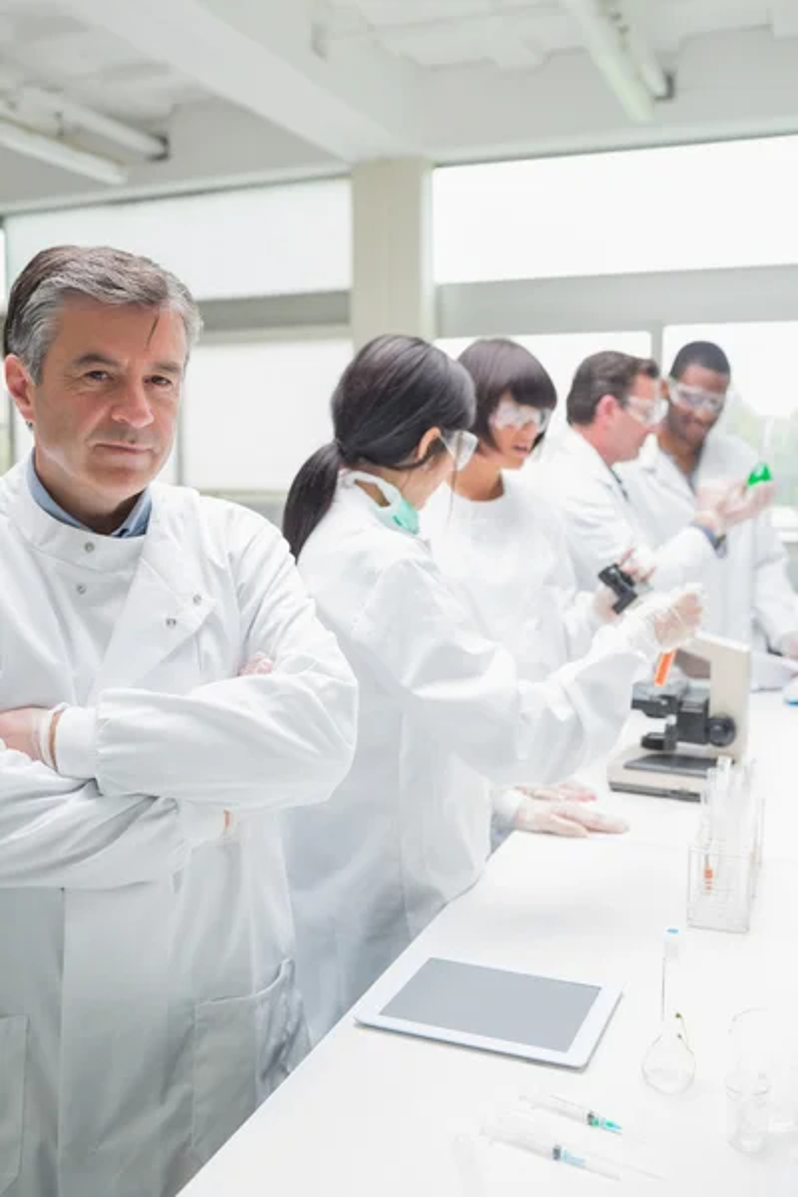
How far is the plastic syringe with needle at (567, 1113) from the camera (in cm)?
115.8
